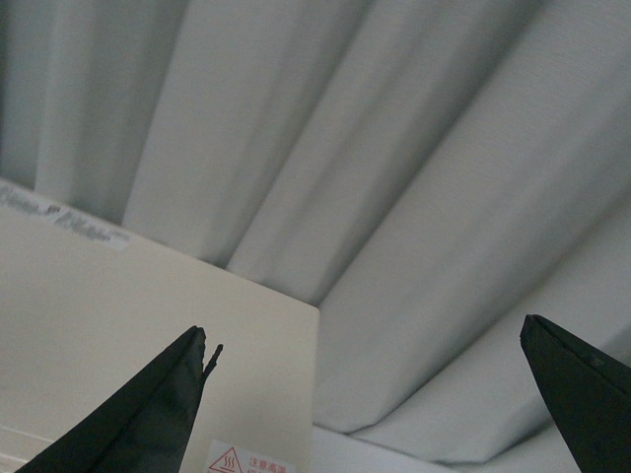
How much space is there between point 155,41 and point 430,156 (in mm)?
216

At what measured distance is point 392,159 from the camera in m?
0.304

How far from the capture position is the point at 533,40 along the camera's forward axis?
0.243 meters

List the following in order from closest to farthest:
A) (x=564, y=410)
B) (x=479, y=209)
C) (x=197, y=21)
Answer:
(x=564, y=410)
(x=197, y=21)
(x=479, y=209)

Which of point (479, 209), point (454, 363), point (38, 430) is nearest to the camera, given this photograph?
point (38, 430)

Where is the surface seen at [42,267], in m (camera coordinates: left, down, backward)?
(0.198, 0.019, -0.282)

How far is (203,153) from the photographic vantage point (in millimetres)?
302

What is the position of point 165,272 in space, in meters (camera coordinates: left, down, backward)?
(0.129, 0.027, -0.334)

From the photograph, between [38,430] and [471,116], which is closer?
[38,430]

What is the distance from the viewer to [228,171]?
0.310 m

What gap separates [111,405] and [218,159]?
254 millimetres

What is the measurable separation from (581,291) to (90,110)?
424 millimetres

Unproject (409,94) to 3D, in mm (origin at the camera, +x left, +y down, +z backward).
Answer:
(-66, -103, -275)

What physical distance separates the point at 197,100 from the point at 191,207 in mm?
92

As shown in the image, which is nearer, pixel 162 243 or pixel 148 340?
pixel 148 340

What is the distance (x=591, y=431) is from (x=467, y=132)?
0.238 metres

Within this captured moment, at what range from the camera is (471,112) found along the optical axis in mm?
272

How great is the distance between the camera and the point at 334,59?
0.878 feet

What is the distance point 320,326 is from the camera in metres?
0.397

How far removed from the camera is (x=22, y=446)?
0.627ft

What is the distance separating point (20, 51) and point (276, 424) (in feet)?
1.113

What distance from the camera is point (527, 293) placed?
0.358 metres
